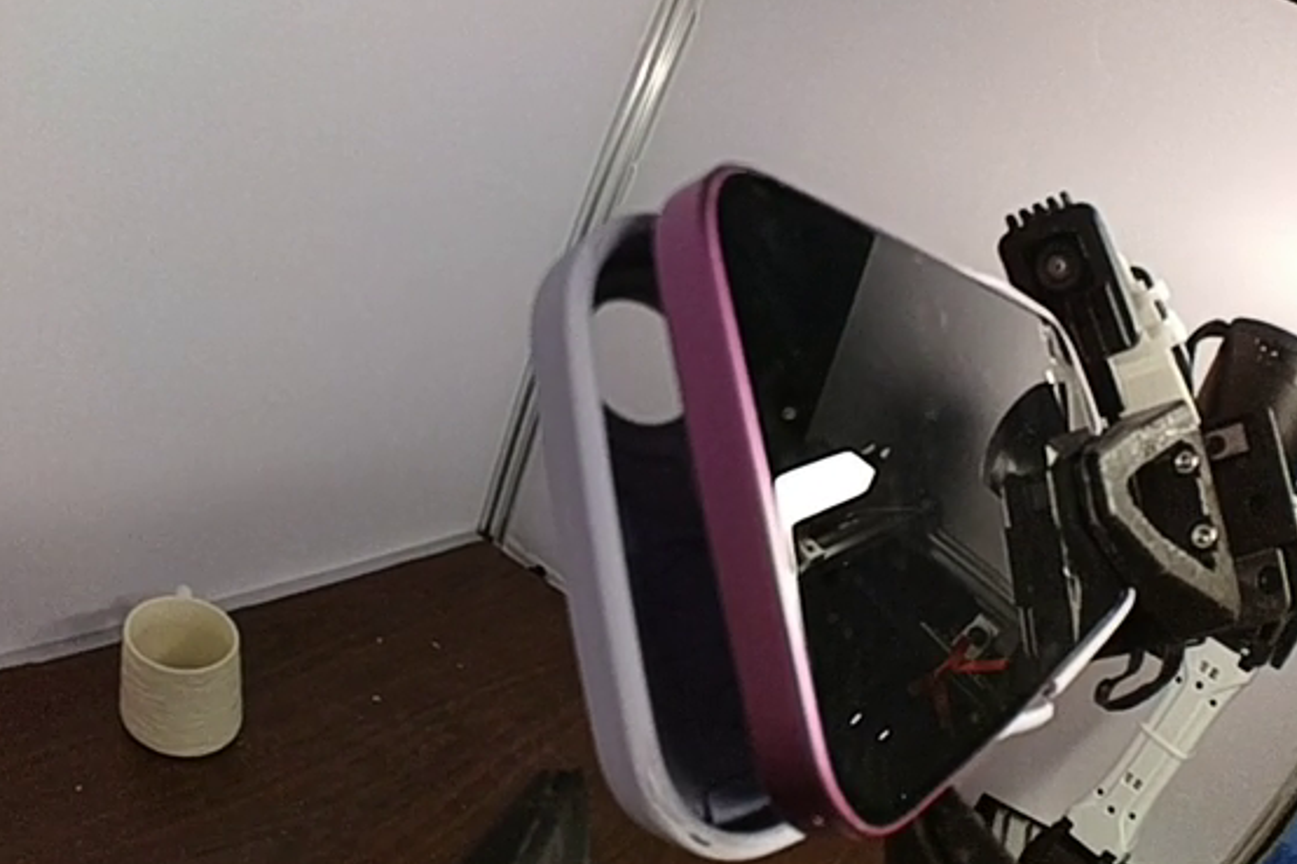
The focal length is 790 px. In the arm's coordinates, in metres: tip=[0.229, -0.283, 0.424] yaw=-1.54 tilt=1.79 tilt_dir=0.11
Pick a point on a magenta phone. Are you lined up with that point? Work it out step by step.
Magenta phone: at (853, 368)
Spot straight below the gripper: (739, 807)
Offset right in the image ≈ -0.008 m, ignoring height (the point only appears right of the landing spot because of the viewpoint)
Offset up in the image ≈ 0.004 m
Image right, in the arm's axes = (cos(yaw), sin(yaw)) = (cos(-1.54), sin(-1.54)) = (0.031, -1.000)
Image up, in the arm's axes = (-sin(yaw), cos(yaw)) = (1.000, 0.031)
Move = offset right × image right + offset up × image up = -0.008 × (0.031, -1.000) + 0.004 × (1.000, 0.031) = (0.004, 0.008) m
New position = tip + move = (0.229, -0.283) + (0.004, 0.008) = (0.233, -0.275) m
Length of the move = √(0.004² + 0.008²) = 0.009 m
Lined up (within 0.02 m)? 0.009 < 0.02, so yes
